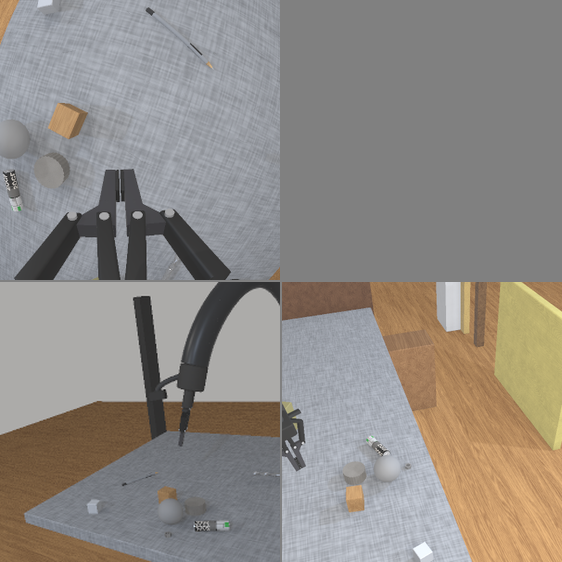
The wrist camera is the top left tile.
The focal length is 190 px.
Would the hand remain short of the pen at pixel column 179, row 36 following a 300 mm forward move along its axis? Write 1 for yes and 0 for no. 0
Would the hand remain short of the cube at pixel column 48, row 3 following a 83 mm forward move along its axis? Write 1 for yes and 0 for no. 1
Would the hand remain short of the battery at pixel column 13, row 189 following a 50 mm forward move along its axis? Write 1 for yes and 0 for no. 1
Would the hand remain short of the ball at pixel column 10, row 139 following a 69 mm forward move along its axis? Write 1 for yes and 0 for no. 1
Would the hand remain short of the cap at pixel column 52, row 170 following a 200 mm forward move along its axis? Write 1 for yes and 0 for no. 0
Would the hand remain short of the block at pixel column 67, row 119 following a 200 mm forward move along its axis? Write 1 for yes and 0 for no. 0
